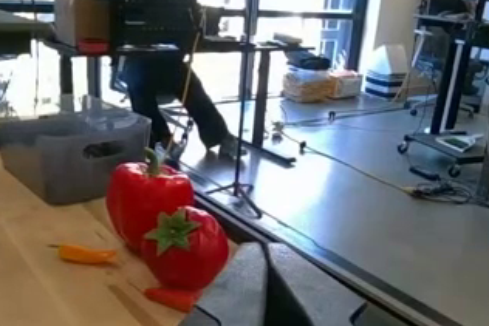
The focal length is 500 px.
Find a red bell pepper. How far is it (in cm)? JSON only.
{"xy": [186, 247], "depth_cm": 38.6}
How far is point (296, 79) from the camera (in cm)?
491.0
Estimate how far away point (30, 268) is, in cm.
43.4
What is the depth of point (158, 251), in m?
0.391
